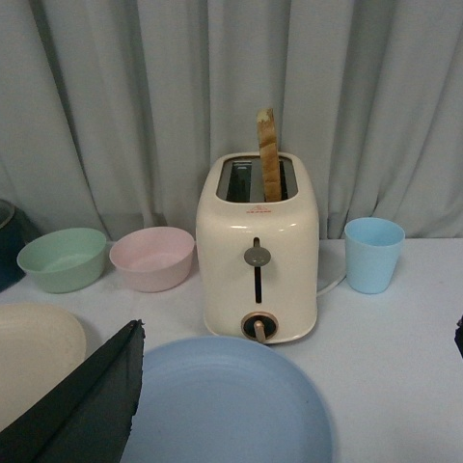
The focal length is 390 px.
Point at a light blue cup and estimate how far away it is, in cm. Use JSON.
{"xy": [381, 258], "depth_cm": 47.0}
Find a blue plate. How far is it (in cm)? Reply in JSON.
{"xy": [222, 399], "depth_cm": 37.0}
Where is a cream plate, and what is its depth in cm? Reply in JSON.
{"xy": [10, 352], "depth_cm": 43.4}
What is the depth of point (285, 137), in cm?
51.8
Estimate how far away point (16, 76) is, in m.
0.47
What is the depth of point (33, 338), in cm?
45.0
